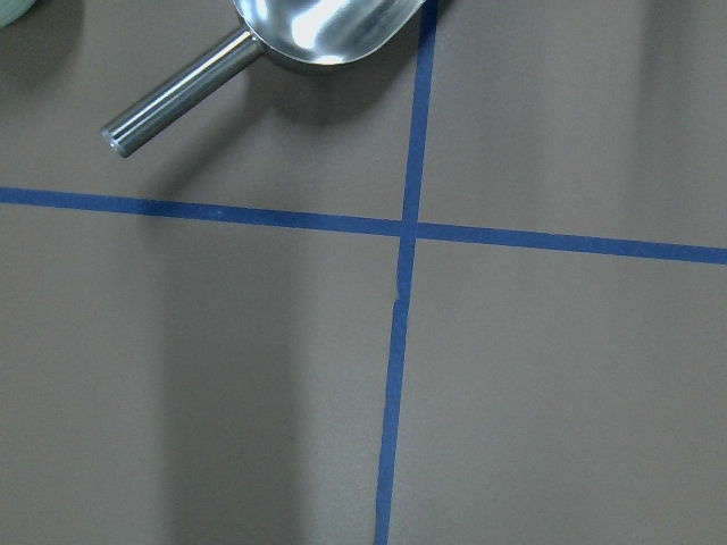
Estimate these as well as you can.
what's the real distance point x=652, y=452 to point x=515, y=41
Use cm. Answer in a sentence.
That's roughly 27.0 centimeters.
Does the gap between the lens and point x=515, y=41 exceed 79 centimeters?
no
what is distance between point x=535, y=117 and point x=24, y=148
Use cm. Tell me briefly.
Estimated: 31.5 centimeters.
How much distance lies between point x=634, y=22 and point x=2, y=147, point to point, in cm? Answer in a sentence.
I'd say 39.4 centimeters.
